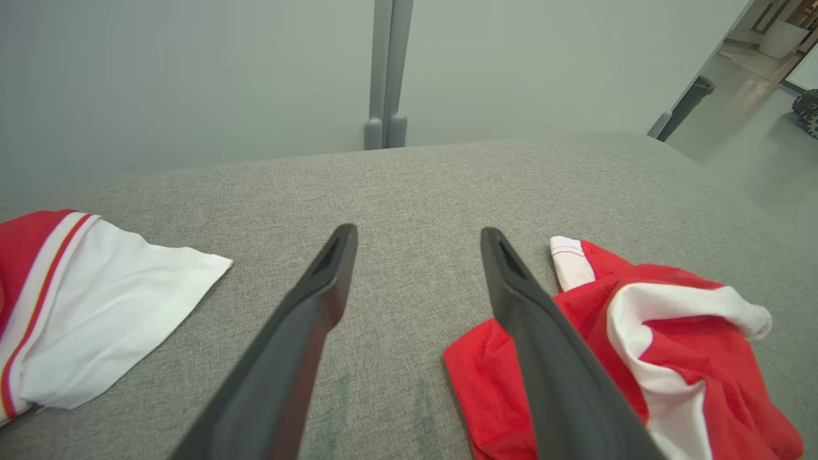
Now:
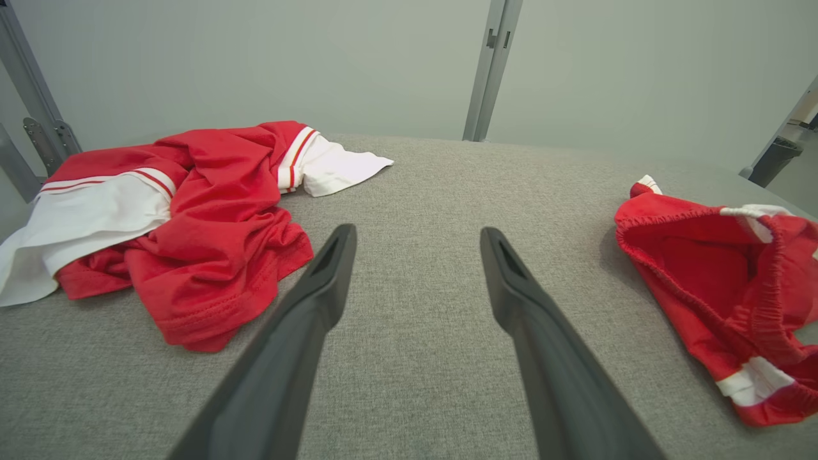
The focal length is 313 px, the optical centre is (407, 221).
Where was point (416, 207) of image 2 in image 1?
hidden
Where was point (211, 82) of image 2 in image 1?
out of view
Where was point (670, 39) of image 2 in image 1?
out of view
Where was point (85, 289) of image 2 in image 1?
out of view
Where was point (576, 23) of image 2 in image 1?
out of view
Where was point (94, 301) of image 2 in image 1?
out of view
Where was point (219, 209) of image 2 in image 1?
out of view
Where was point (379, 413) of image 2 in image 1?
out of view
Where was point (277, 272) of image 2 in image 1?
out of view
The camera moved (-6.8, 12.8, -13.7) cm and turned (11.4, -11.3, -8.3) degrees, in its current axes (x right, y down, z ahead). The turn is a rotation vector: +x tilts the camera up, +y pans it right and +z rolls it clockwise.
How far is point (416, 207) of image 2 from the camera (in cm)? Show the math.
In image 1: hidden, so can't triangulate
Depth by eye ~ 30.3 cm
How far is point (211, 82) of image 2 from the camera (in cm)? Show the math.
In image 1: out of view, so can't triangulate
Depth by eye ~ 66.0 cm
